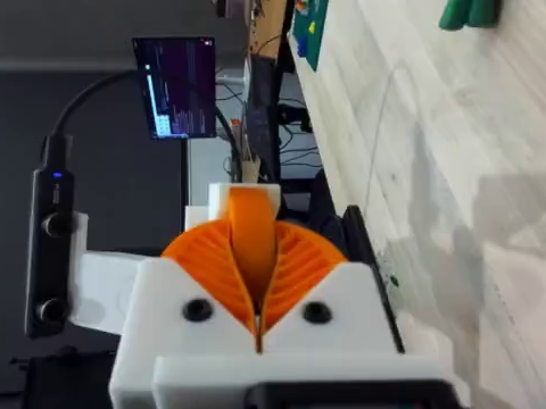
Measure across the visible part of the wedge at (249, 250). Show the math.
Physical span ≈ 1.8 cm
Edge pixels: (233, 253), (276, 247)
Span in the image = √((276 − 233)² + (253 − 247)²) = 43 px
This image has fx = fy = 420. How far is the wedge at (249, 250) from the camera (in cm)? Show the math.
Distance = focal length × physical span ÷ span in the image = 420 × 1.8 ÷ 43 = 17.6 cm
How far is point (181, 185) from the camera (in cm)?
294.4
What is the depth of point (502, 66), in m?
0.254
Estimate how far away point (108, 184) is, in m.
2.922
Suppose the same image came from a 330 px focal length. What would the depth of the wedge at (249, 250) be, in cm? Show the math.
Distance = focal length × physical span ÷ span in the image = 330 × 1.8 ÷ 43 = 13.8 cm
